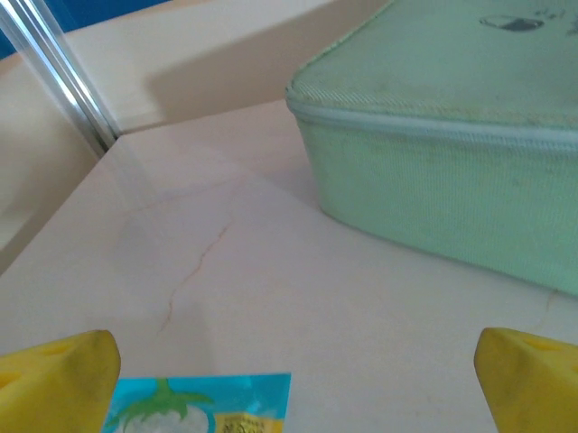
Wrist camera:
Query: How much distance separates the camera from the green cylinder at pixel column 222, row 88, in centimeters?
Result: Not in view
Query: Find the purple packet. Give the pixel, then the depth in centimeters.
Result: Not in view
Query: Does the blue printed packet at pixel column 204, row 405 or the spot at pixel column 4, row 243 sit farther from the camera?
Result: The spot at pixel column 4, row 243
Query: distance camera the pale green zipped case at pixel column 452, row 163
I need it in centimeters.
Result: 15.6cm
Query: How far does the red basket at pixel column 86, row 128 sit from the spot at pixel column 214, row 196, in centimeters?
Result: No red basket in view
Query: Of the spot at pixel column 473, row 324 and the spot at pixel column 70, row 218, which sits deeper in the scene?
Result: The spot at pixel column 70, row 218
